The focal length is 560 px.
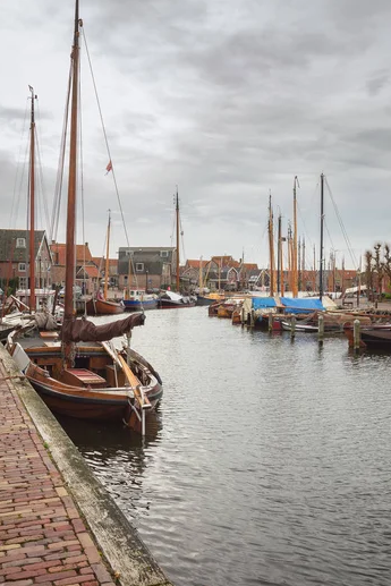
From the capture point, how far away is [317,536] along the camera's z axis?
894 centimetres

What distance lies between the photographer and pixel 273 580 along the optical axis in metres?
7.61

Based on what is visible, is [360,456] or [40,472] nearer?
[40,472]

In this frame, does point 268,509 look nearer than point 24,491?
No

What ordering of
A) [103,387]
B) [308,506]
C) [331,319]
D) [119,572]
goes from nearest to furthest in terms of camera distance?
[119,572]
[308,506]
[103,387]
[331,319]

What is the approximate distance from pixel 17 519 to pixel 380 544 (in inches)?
218

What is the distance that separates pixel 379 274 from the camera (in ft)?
245

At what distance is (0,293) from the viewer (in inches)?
2339

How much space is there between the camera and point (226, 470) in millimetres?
11995

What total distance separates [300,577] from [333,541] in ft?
4.16

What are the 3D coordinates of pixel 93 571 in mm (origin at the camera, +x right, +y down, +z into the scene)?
(-950, 2600, 5287)

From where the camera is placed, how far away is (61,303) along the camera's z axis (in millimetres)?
57655

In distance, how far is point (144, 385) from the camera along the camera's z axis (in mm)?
15926

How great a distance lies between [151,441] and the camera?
46.3 feet

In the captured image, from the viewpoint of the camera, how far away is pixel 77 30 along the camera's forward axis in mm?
17249

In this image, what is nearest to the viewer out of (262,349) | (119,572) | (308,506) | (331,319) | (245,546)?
(119,572)

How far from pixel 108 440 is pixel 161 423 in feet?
7.21

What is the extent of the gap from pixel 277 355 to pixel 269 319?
47.3 feet

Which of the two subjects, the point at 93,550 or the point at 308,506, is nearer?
the point at 93,550

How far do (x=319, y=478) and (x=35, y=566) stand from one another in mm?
7486

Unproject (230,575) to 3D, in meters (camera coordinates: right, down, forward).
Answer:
(0.48, 3.86, 7.71)

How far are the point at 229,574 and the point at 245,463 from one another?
4797mm

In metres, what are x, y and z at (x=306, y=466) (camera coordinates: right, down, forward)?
(2.45, 3.82, 12.34)
